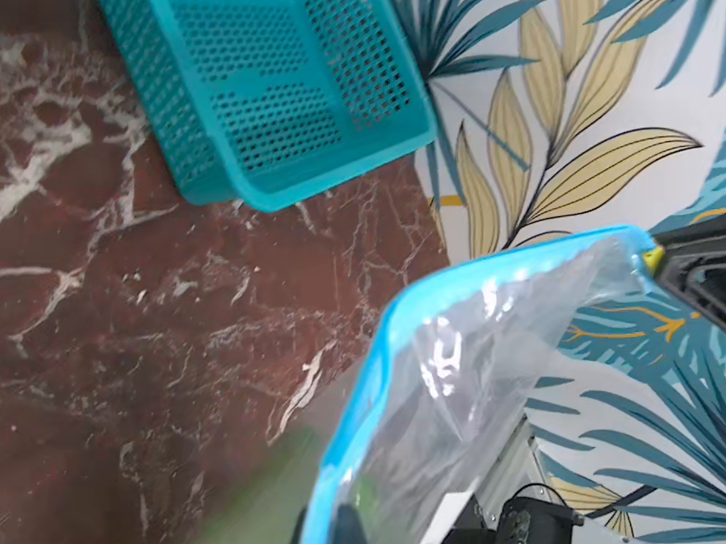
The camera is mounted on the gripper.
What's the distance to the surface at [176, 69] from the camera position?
approx. 35.7 centimeters

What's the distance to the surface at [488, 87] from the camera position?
approx. 76.6 centimeters

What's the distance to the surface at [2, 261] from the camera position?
approx. 33.6 centimeters

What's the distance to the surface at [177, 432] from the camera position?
approx. 41.0 centimeters

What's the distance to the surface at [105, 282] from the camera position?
approx. 38.9 centimeters

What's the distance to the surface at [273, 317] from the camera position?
approx. 51.3 centimeters

